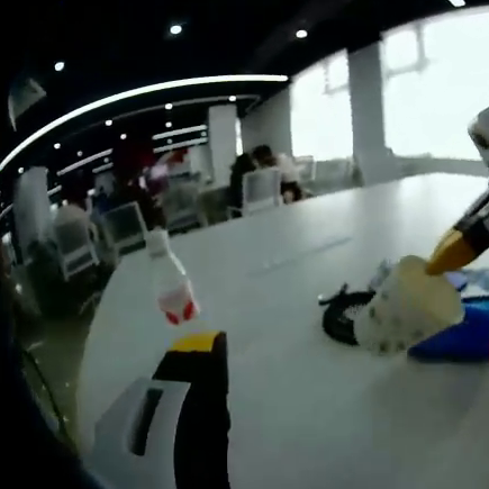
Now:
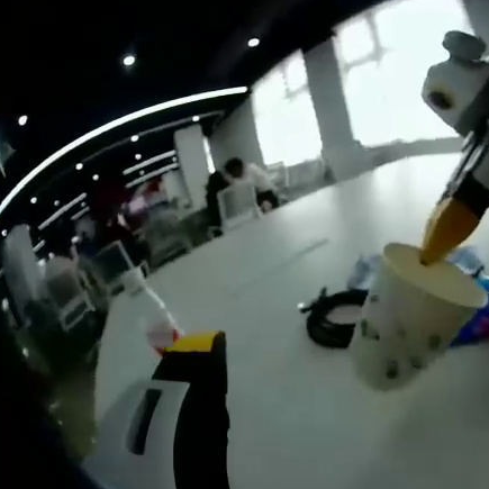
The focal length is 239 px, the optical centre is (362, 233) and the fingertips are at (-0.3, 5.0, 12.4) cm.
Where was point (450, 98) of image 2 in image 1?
out of view
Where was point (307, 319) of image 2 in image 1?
[324, 312]
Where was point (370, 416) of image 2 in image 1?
[374, 413]
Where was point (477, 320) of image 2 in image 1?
[485, 338]
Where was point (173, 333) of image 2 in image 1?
[188, 304]
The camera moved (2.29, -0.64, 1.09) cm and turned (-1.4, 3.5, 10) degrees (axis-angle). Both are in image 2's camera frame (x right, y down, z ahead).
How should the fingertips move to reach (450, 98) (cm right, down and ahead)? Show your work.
Same point in image 1: out of view, so can't triangulate
Depth ≈ 16.2 cm
Right of the camera ≈ 7.1 cm
Down from the camera ≈ -10.9 cm
Offset = (right, down, depth) - fingertips = (7.1, -10.9, 16.2) - (-0.3, 5.0, 12.4) = (7.4, -15.9, 3.8) cm
Would closing now pinch that exact spot? no
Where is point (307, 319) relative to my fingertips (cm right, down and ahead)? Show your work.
Same point in image 1: (324, 312)
Lens distortion: too large to triangulate
Depth ≈ 31.7 cm
Right of the camera ≈ -7.9 cm
Down from the camera ≈ 12.3 cm
Offset = (right, down, depth) - fingertips = (-7.9, 12.3, 31.7) - (-0.3, 5.0, 12.4) = (-7.6, 7.3, 19.3) cm
Would closing now pinch that exact spot? no
